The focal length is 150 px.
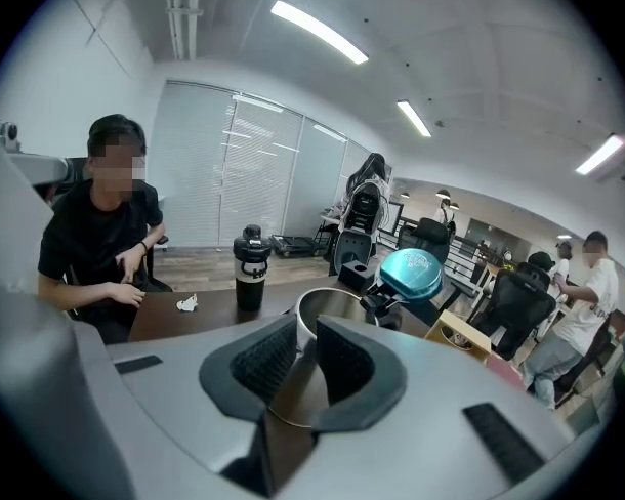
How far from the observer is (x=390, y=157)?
3.59 metres

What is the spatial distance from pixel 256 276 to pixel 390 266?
27.6 cm

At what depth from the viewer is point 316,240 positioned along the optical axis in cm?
327.3

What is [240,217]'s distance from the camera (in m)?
2.34

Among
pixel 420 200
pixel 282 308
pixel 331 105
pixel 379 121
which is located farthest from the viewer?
pixel 420 200

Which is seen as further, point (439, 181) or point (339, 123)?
point (439, 181)

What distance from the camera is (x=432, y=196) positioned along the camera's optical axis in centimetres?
348.2

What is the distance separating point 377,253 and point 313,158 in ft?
9.01

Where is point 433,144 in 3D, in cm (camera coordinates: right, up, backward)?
(304.6, 257.7, -278.5)

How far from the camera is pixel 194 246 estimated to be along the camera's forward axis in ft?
6.89

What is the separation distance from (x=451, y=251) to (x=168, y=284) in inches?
224.89

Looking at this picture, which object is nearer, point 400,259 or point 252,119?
point 400,259

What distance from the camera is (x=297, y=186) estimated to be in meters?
2.64

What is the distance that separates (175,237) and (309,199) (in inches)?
94.53

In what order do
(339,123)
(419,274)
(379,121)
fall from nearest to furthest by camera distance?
(419,274), (339,123), (379,121)

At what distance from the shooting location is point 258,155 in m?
2.07

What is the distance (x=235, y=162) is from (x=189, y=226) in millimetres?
1199

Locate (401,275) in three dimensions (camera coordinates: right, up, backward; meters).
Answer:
(0.111, -0.032, -0.178)

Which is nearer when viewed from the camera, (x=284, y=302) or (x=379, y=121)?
(x=284, y=302)

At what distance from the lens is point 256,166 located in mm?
2129

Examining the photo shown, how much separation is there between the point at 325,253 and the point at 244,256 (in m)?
2.66

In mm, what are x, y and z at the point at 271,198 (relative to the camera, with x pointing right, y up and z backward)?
(-703, 874, -2477)

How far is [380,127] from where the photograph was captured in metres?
2.98
